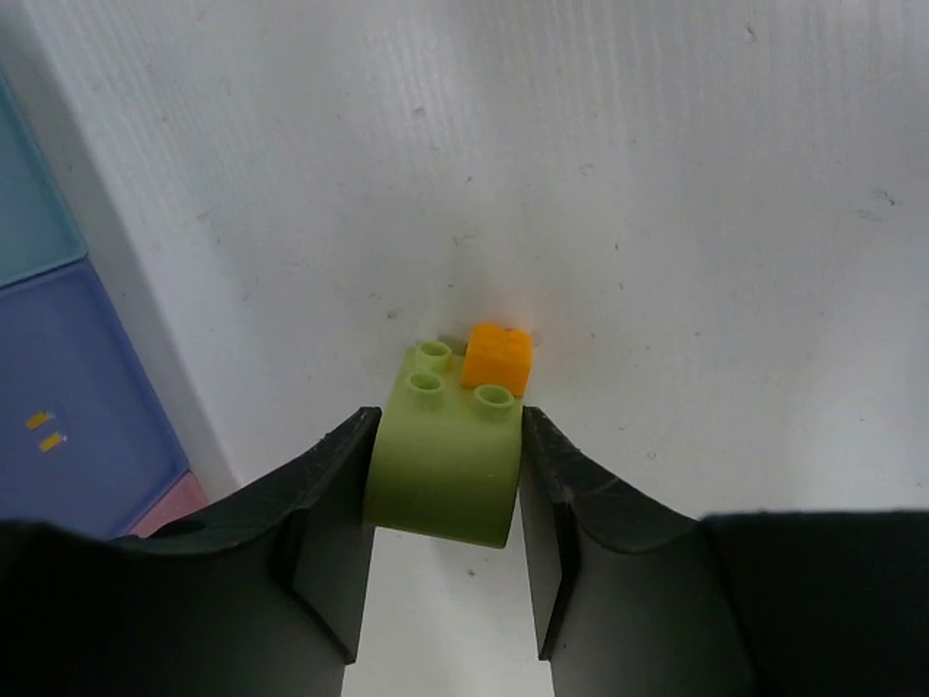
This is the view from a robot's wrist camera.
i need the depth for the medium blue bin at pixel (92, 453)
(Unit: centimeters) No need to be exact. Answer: It's 15 centimeters away.
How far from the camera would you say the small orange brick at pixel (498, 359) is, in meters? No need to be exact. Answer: 0.14 meters or so.
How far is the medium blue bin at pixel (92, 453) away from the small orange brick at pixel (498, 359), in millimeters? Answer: It's about 115 millimeters.
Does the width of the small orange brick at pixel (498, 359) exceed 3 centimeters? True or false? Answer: False.
